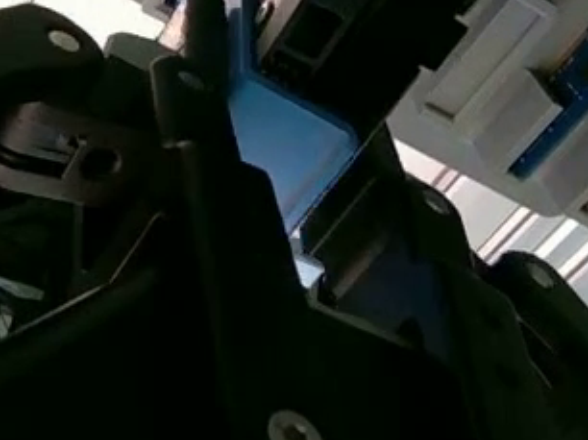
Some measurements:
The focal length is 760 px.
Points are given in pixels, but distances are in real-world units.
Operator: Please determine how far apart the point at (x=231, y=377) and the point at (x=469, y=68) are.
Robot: ~225 millimeters
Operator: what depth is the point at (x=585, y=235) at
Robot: ~344 millimeters
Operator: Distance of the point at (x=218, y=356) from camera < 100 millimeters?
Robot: Yes
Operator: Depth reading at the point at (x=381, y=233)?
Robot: ~122 millimeters
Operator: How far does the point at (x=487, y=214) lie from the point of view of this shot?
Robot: ~334 millimeters
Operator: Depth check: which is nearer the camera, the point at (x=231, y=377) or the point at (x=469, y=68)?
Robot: The point at (x=231, y=377)
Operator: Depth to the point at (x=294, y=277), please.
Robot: ~87 millimeters
